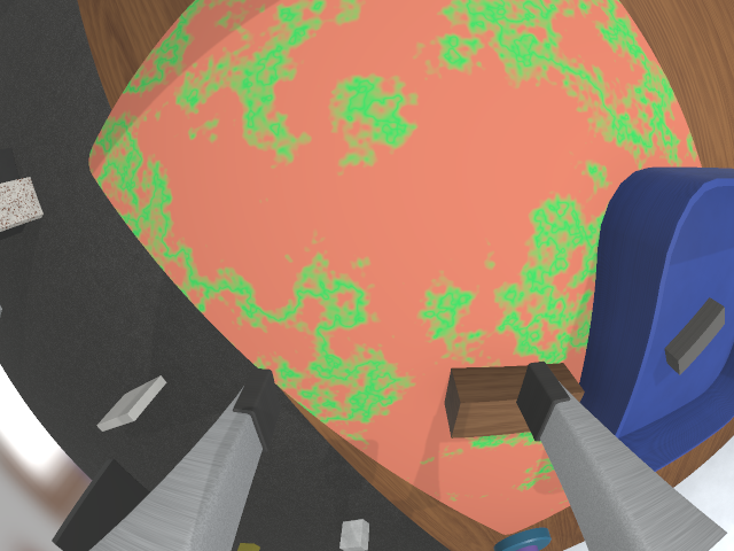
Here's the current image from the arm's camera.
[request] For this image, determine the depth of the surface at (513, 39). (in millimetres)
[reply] Depth: 127 mm.
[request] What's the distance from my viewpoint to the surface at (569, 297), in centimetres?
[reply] Estimated at 17.8 cm.
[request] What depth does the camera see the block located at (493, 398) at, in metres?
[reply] Around 0.169 m.
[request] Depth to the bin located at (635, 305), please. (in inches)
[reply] Somewhere near 5.1 in.
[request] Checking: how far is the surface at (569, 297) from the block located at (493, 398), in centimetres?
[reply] About 8.4 cm.
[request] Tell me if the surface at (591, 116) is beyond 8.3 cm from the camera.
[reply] yes
